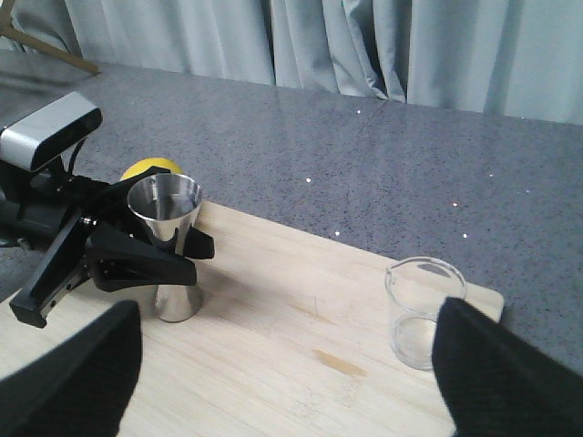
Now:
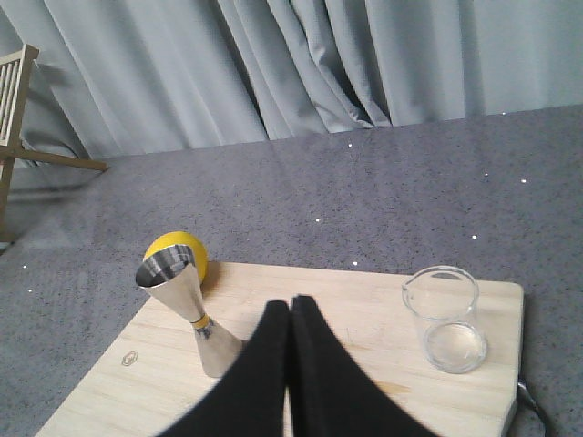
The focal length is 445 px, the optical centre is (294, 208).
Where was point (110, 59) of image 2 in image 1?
out of view
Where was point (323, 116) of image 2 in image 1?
[339, 74]
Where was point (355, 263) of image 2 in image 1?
[337, 233]
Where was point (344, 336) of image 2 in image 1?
[311, 304]
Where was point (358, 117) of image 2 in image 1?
[374, 85]
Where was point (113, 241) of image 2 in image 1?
[88, 150]
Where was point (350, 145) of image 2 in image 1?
[359, 111]
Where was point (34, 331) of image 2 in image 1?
out of view
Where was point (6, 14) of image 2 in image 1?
out of view
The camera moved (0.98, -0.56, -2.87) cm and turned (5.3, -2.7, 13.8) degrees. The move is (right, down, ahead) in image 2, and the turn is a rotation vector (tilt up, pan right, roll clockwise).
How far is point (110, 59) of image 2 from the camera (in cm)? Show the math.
Same point in image 1: out of view, so can't triangulate
Depth by eye ≈ 82.8 cm
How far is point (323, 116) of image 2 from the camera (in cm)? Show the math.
Same point in image 1: (339, 74)
Lens distortion: small
With the camera's turn undone = (339, 74) rotated by (-5.3, 2.7, -13.8) degrees = (331, 108)
Shift in x = 331 − 323 = 8 px, too small to triangulate
Depth by eye ≈ 74.5 cm
